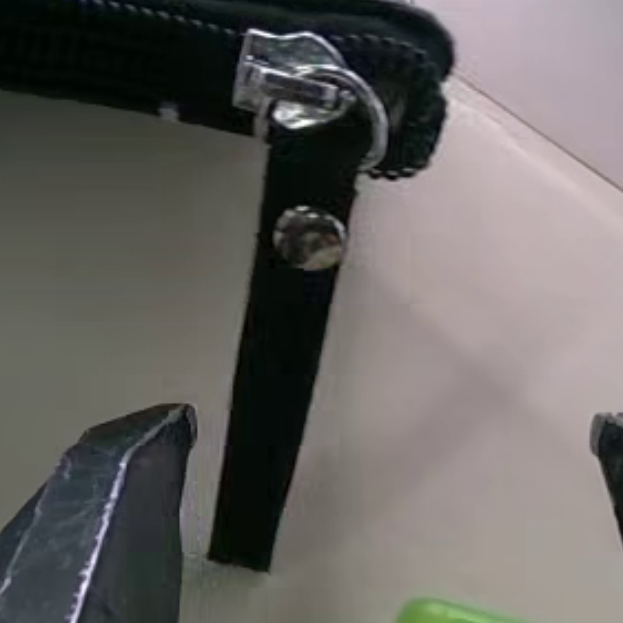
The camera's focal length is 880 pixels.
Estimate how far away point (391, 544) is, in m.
0.12
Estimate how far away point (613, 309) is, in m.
0.14
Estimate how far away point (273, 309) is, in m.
0.10
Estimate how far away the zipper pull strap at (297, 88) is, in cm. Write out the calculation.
Physical size ≈ 1.6 cm
Edge pixels: (239, 69), (388, 120)
Size in the image = √((388 - 239)² + (120 - 69)²) = 157 px
Distance from the camera = focal length · physical size / size in the image = 880 · 1.6 / 157 = 9.0 cm
